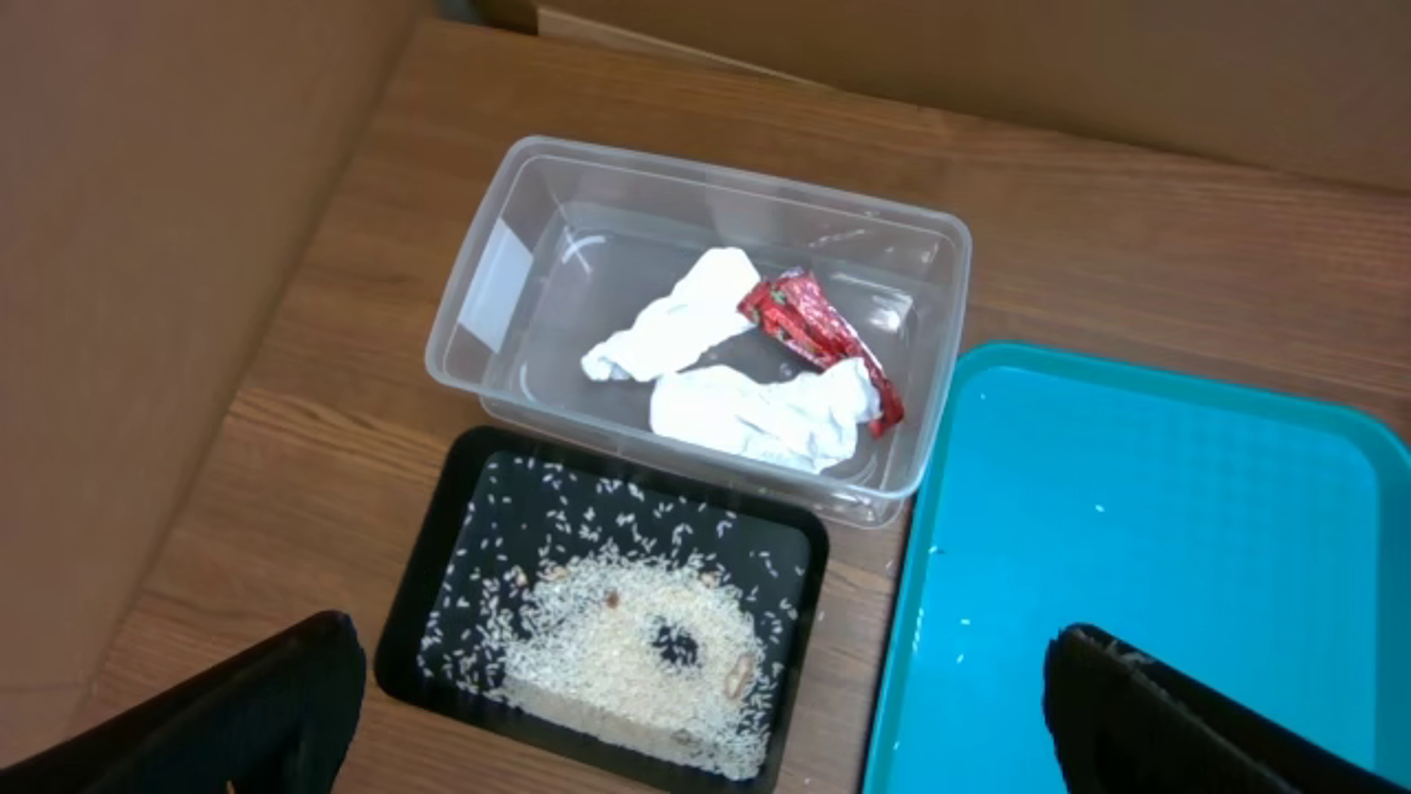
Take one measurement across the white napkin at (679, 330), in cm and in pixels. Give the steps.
Physical size: about 12.8 cm
Edges: (623, 378), (753, 269)
Apparent size = sqrt((753 - 623)^2 + (378 - 269)^2) = 170 px
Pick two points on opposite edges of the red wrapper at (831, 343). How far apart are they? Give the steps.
Physical size: about 13.2 cm
Edges: (763, 280), (902, 410)
Apparent size = sqrt((902 - 763)^2 + (410 - 280)^2) = 190 px
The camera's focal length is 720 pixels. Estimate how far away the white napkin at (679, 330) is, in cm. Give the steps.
Distance = focal length * physical size / apparent size = 720 * 12.8 / 170 = 54.2 cm
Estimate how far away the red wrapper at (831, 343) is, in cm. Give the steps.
Distance = focal length * physical size / apparent size = 720 * 13.2 / 190 = 50.0 cm
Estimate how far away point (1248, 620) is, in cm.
45.4
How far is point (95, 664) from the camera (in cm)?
51.6
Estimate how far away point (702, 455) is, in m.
0.440
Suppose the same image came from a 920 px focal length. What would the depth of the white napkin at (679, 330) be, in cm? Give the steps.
Distance = focal length * physical size / apparent size = 920 * 12.8 / 170 = 69.3 cm
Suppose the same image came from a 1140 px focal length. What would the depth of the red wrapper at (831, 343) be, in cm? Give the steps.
Distance = focal length * physical size / apparent size = 1140 * 13.2 / 190 = 79.2 cm
